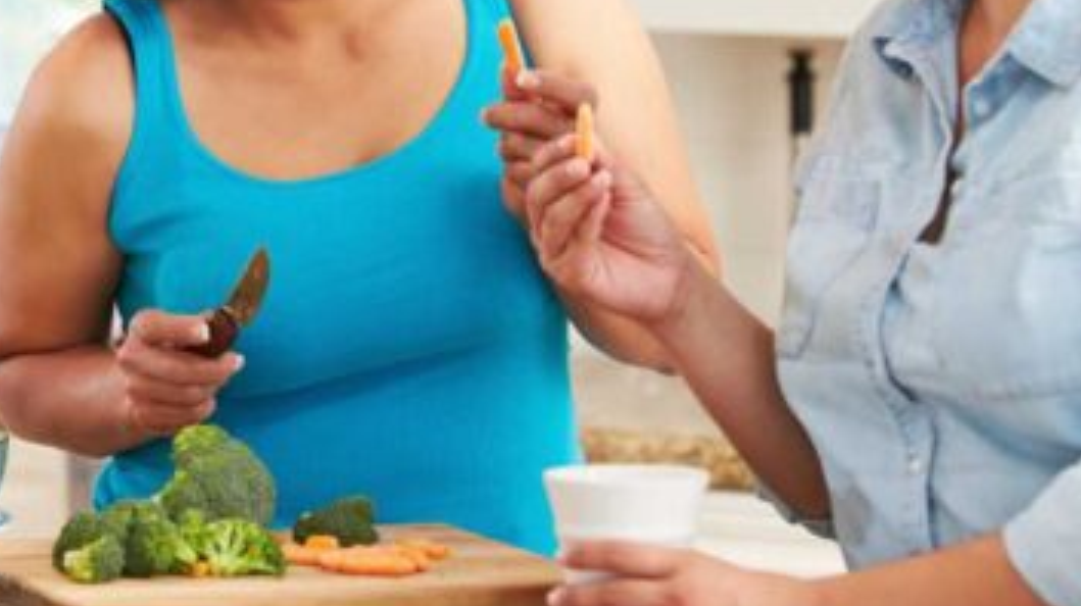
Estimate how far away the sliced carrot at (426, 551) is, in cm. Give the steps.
Opposite edges: (396, 544), (448, 555)
Real size: about 3.1 cm
Size in the image = sqrt((448 - 396)^2 + (555 - 544)^2) = 53 px
Focal length: about 4560 px
Distance from the camera = focal length * real size / size in the image = 4560 * 3.1 / 53 = 266.7 cm
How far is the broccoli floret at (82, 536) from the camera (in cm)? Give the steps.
Opposite edges: (51, 557), (104, 517)
Real size: about 3.8 cm
Size in the image = sqrt((104 - 51)^2 + (557 - 517)^2) = 66 px
Distance from the camera = focal length * real size / size in the image = 4560 * 3.8 / 66 = 262.5 cm
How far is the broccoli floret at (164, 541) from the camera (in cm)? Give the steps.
Opposite edges: (125, 553), (195, 553)
Real size: about 4.0 cm
Size in the image = 195 - 125 = 70 px
Distance from the camera = focal length * real size / size in the image = 4560 * 4.0 / 70 = 260.6 cm
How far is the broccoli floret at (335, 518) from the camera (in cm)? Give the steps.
Opposite edges: (292, 528), (376, 521)
Real size: about 5.0 cm
Size in the image = sqrt((376 - 292)^2 + (528 - 521)^2) = 84 px
Distance from the camera = focal length * real size / size in the image = 4560 * 5.0 / 84 = 271.4 cm
